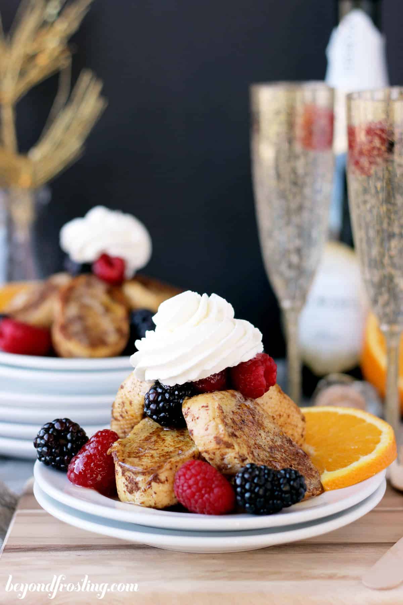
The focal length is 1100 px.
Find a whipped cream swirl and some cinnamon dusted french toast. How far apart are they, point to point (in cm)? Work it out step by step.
Whipped cream swirl: at (194, 340), depth ≈ 53.9 cm
Cinnamon dusted french toast: at (244, 436), depth ≈ 51.3 cm
Difference in the image plane ≈ 4.9 cm
Depth difference = 53.9 - 51.3 = 2.6 cm
Straight-line distance = sqrt(difference in the image plane^2 + depth difference^2) = sqrt(4.9^2 + 2.6^2) = 5.5 cm
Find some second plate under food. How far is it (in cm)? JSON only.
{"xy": [193, 520], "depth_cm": 47.5}
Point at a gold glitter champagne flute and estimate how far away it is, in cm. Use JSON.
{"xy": [292, 193], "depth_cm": 75.3}
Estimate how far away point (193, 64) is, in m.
0.95
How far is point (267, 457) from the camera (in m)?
0.52
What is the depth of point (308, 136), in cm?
74.2
